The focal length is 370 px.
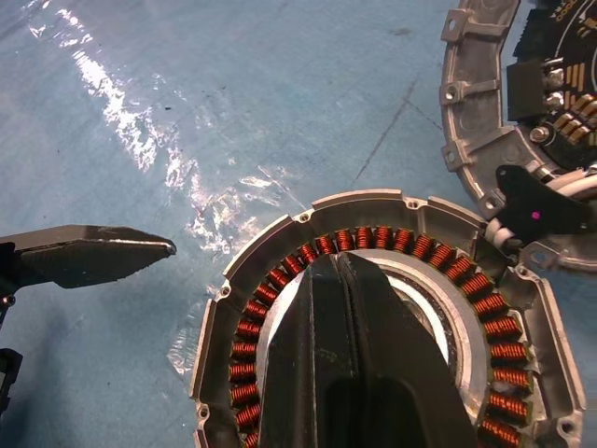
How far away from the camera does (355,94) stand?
0.201 m

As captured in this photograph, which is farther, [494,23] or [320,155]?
[320,155]

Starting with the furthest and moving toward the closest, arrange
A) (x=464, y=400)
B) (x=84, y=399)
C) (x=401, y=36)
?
(x=401, y=36) → (x=84, y=399) → (x=464, y=400)

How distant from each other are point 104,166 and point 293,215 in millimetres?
133

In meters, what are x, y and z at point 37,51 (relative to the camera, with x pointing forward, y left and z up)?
(0.346, 0.243, 0.165)

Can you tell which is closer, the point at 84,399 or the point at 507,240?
the point at 507,240

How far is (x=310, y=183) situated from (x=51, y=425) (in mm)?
150

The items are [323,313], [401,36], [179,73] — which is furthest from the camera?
[179,73]

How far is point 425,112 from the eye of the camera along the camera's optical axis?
180mm

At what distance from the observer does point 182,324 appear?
0.155m

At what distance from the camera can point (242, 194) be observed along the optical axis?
0.187 m

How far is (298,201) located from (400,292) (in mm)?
80

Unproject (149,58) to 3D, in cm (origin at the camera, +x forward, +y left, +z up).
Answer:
(27.8, 10.9, 12.7)

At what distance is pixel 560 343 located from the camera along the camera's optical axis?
85 millimetres

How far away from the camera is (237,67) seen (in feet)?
0.796

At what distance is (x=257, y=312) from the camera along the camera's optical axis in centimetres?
11.8

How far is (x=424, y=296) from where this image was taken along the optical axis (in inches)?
4.16

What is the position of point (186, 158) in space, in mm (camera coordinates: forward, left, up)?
(211, 61, 38)

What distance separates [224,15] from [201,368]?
0.270 m

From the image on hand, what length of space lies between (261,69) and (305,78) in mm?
34

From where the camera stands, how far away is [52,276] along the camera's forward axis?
140 mm

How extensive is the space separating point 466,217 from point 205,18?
10.64 inches
